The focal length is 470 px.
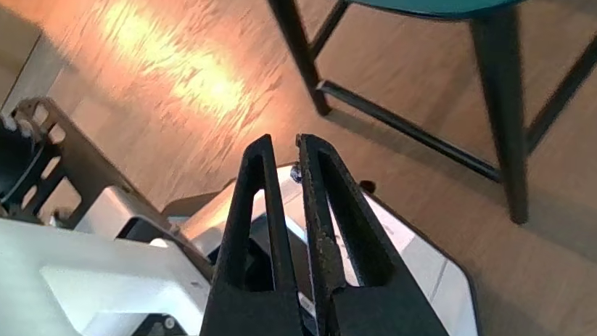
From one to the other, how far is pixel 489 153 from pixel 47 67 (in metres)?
1.283

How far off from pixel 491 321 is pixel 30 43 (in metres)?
1.469

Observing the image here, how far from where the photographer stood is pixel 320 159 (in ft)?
0.384

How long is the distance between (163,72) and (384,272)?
1193 millimetres

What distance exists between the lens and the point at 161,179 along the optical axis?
108.5 cm

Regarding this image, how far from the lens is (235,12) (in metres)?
1.157

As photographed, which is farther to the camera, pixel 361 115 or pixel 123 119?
pixel 123 119

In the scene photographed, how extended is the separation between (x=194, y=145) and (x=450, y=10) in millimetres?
852

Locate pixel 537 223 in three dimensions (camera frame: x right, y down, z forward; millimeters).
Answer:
(376, 87, 774)

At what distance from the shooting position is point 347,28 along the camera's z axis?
1.021 meters

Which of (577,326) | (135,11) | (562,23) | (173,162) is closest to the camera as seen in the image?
(577,326)

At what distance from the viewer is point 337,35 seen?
40.30 inches

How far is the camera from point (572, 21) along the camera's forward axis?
84.5cm

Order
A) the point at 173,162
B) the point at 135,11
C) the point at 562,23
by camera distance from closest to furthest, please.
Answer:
the point at 562,23 < the point at 173,162 < the point at 135,11

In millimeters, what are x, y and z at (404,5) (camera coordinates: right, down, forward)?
(64, -99, 290)

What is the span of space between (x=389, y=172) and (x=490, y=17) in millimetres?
545

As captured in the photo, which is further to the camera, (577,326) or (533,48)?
(533,48)

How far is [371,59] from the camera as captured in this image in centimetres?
97.4

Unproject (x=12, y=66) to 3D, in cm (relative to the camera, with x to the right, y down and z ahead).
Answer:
(-90.0, -32.0, 138.5)

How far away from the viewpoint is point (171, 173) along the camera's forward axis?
1.078m

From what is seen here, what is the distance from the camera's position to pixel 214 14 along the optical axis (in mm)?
1182

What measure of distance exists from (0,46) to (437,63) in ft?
4.099

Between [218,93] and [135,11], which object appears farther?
[135,11]
